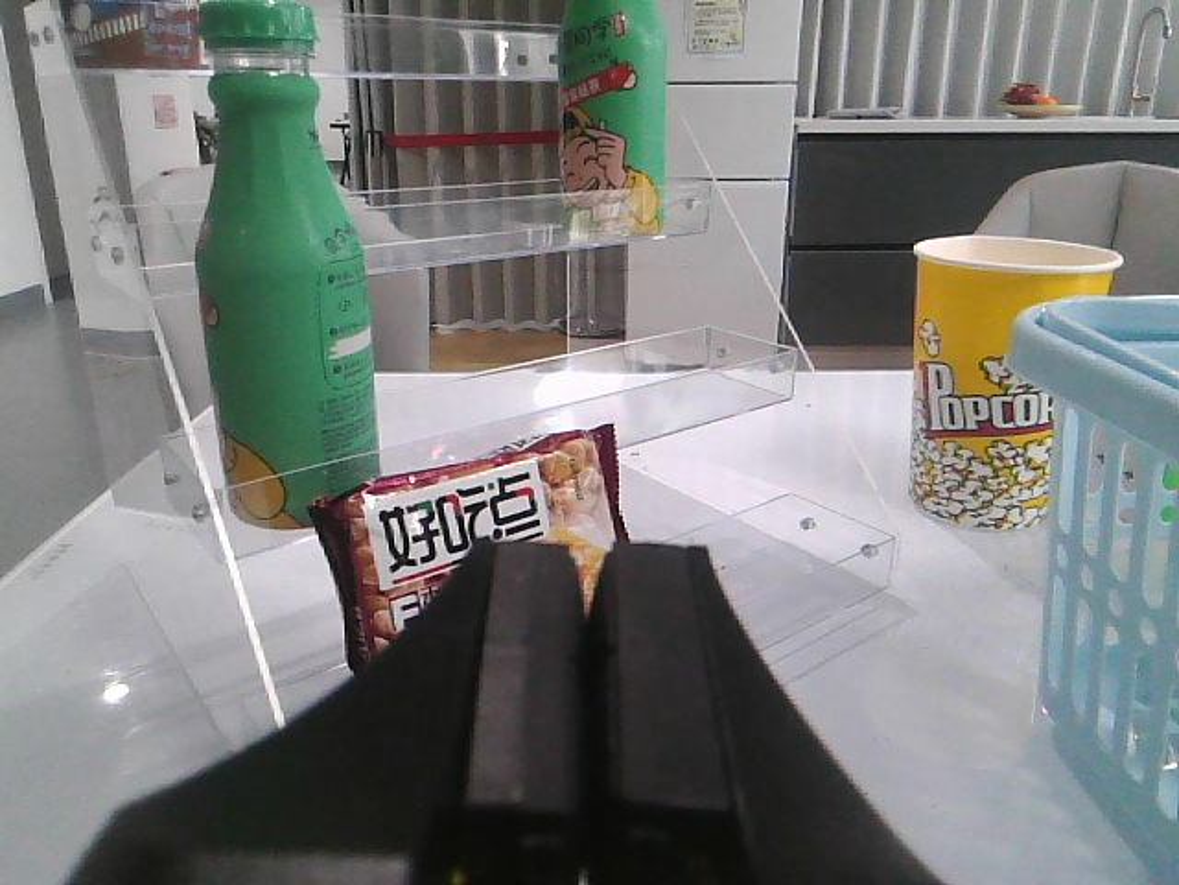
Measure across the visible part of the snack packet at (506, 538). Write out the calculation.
Real span ≈ 13.0 cm
Endpoints: (335, 582), (617, 510)
Apparent span = √((617 - 335)² + (582 - 510)²) = 291 px
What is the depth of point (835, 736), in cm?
40.6
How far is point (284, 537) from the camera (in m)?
0.376
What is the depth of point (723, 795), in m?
0.070
